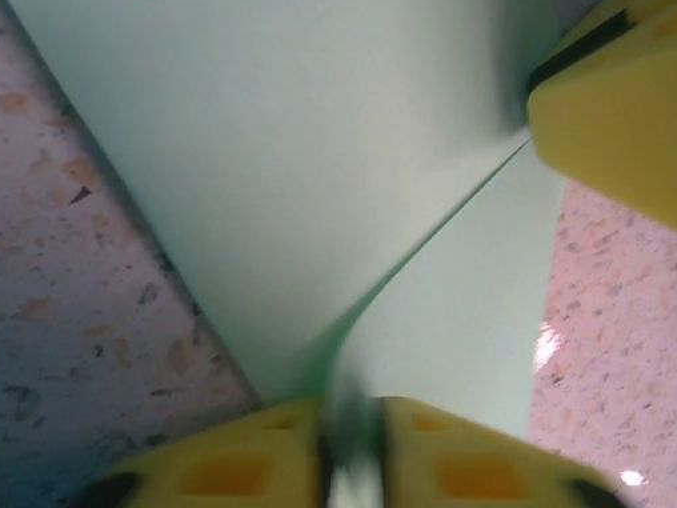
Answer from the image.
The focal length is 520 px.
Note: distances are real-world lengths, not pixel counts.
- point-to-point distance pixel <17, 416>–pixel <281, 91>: 6 cm
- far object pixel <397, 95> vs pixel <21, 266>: Pixel <397, 95>
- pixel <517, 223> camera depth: 11 cm
